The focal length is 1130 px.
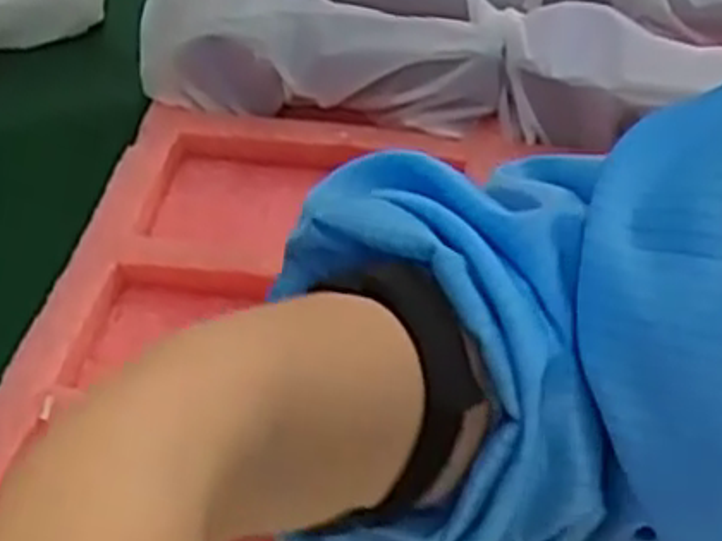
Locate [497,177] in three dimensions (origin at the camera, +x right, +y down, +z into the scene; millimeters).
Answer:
(49, -33, 398)

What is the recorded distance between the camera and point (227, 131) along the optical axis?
533 millimetres

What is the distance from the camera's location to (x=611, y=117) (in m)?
0.494

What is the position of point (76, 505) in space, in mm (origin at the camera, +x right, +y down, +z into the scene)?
(-52, 43, 212)

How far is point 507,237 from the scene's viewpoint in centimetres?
33.2

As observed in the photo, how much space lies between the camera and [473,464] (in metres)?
0.322

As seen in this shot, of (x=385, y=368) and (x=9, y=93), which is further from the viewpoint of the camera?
(x=9, y=93)

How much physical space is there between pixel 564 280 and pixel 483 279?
26mm

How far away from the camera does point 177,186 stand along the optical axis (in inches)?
20.75

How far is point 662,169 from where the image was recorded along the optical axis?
326mm

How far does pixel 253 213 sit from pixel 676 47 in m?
0.209

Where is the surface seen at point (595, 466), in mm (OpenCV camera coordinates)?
(67, 56, 321)

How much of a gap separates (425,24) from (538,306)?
0.718 feet

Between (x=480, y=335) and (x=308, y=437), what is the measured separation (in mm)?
69

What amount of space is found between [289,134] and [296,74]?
28 mm

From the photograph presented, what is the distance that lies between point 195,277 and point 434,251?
0.623 feet

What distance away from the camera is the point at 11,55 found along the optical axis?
0.637 meters

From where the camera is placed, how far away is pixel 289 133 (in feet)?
1.728

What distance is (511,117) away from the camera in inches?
20.17
